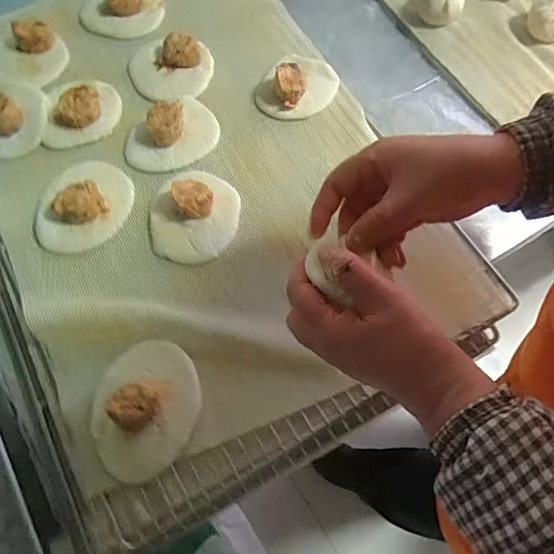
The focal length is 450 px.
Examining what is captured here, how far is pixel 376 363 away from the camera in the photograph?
0.271 meters

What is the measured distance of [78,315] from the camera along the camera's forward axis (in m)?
0.403

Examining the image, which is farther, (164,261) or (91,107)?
(91,107)

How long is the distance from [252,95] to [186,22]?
0.165 metres

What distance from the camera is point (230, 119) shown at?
48.8 centimetres

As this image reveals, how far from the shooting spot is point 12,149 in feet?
1.575

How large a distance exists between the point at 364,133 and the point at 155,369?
0.330 meters

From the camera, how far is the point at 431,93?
0.542 m

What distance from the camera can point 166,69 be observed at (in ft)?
1.674

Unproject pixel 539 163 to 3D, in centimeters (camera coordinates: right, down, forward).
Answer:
(16.0, -6.9, 27.6)

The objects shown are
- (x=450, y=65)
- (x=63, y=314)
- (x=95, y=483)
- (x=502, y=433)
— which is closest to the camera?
(x=502, y=433)

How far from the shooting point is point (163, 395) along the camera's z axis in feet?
1.233

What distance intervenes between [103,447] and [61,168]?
28.4cm

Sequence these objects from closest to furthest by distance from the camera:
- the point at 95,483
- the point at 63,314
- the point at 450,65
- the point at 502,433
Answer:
the point at 502,433 → the point at 95,483 → the point at 63,314 → the point at 450,65

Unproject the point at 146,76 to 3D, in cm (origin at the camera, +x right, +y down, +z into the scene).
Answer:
(-14.7, -22.6, 51.1)

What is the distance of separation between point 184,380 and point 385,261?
194 millimetres

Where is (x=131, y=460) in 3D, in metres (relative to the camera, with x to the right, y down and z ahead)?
(-0.116, 0.146, 0.361)

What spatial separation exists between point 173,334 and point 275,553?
851mm

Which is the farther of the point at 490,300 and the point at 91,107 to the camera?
the point at 91,107

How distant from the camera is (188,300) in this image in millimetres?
411

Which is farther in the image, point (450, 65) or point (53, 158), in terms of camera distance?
point (450, 65)

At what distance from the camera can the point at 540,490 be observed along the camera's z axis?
208 millimetres

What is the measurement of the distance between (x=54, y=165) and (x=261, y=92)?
0.233 metres
